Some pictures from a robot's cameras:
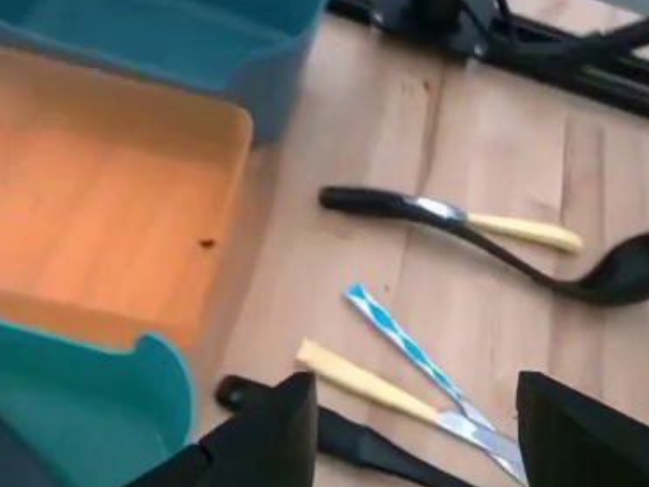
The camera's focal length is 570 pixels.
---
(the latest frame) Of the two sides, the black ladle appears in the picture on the right.
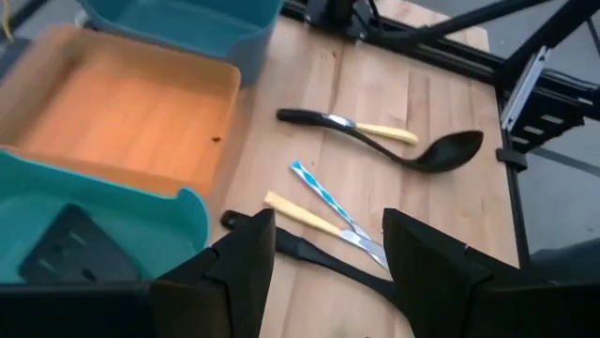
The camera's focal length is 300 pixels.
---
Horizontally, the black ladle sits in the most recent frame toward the right.
